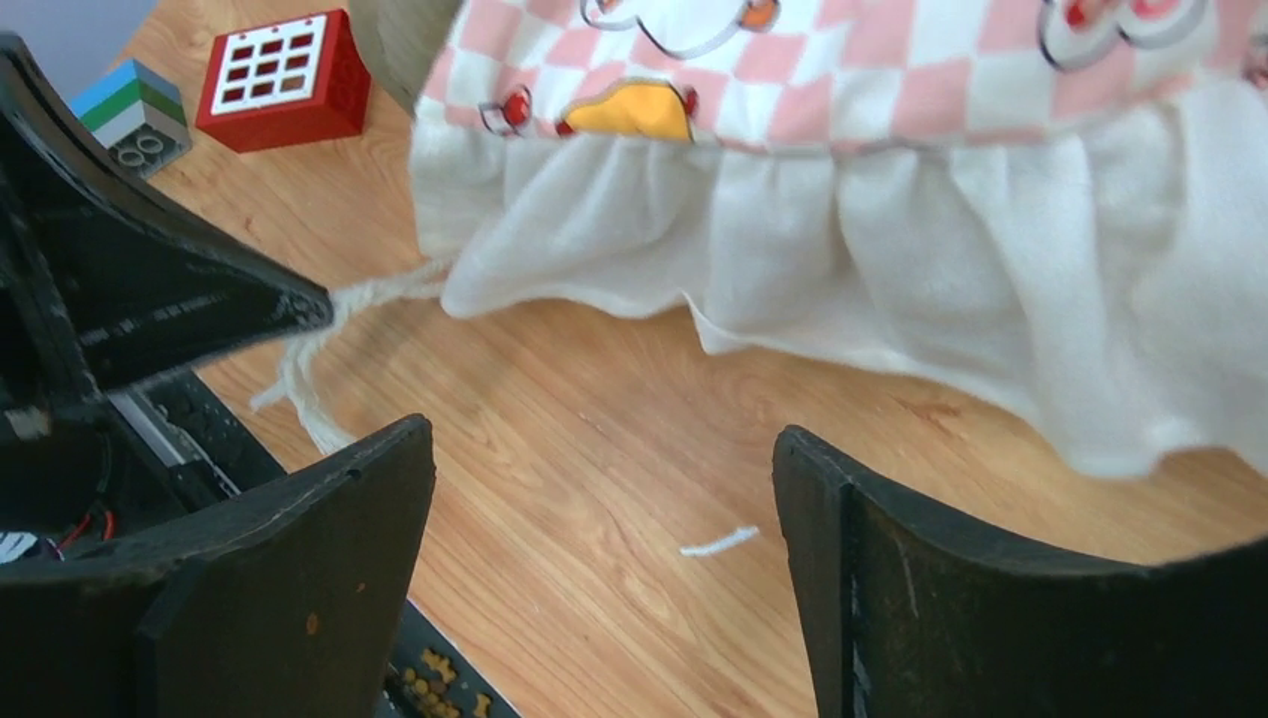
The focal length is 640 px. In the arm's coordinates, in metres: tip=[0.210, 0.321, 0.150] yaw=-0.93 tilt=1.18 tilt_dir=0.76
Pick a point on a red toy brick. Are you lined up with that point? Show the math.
Red toy brick: pixel (287, 75)
Spot straight below the gripper: (707, 483)
Offset right in the picture: about -0.226 m
Offset up in the picture: about 0.231 m
Picture right, in the arm's axes = (cos(yaw), sin(yaw)) = (cos(-0.93), sin(-0.93)) = (0.598, -0.802)
Picture up, in the arm's axes = (-sin(yaw), cos(yaw)) = (0.802, 0.598)
Move = offset right * picture right + offset up * picture up = -0.226 * (0.598, -0.802) + 0.231 * (0.802, 0.598) = (0.050, 0.319) m
Target = tip + move = (0.210, 0.321) + (0.050, 0.319) = (0.260, 0.640) m
Length of the move = sqrt(0.050^2 + 0.319^2) = 0.323 m
Lined up (within 0.02 m)? 0.323 >= 0.02, so no
